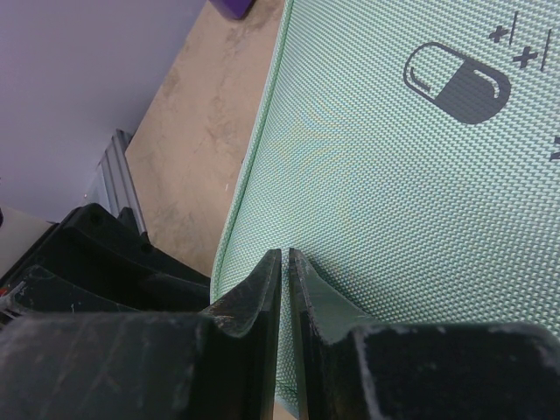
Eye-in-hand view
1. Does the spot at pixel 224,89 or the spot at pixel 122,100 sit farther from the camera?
spot at pixel 122,100
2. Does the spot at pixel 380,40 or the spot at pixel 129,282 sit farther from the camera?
spot at pixel 129,282
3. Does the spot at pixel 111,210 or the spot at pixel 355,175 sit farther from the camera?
spot at pixel 111,210
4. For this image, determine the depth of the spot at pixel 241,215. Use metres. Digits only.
0.18
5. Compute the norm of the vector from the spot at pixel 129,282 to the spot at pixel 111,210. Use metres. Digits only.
0.38
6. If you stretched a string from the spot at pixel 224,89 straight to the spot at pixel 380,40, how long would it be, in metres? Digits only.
0.29
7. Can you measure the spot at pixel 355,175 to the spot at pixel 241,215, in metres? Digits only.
0.07
